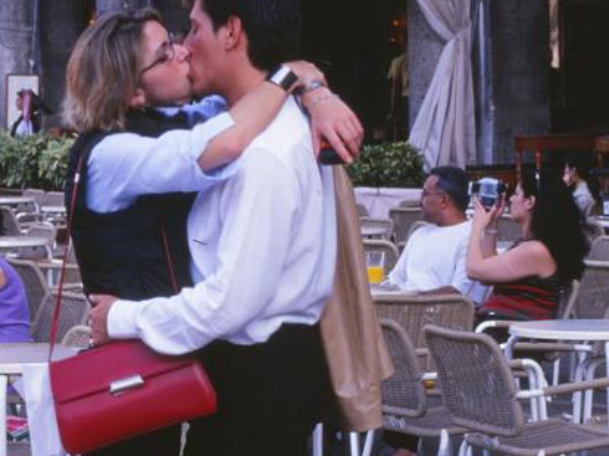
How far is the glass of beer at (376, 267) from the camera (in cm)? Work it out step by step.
Endpoints: (375, 250), (375, 284)
Real size: about 17.7 cm
Size in the image = 284 - 250 = 34 px
Focal length: about 1880 px
Depth = focal length * real size / size in the image = 1880 * 17.7 / 34 = 978.7 cm
